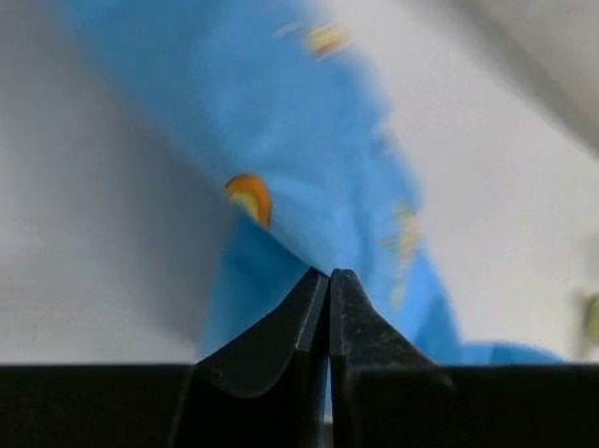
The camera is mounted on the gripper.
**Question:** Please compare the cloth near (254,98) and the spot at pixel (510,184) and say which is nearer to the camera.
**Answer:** the cloth near (254,98)

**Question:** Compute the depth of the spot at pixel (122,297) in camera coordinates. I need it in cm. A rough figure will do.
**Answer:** 24 centimeters

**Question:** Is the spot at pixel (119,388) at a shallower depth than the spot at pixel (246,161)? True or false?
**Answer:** true

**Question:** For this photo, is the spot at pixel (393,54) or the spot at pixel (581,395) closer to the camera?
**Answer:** the spot at pixel (581,395)

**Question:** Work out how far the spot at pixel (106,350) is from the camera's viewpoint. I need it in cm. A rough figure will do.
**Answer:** 24 centimeters

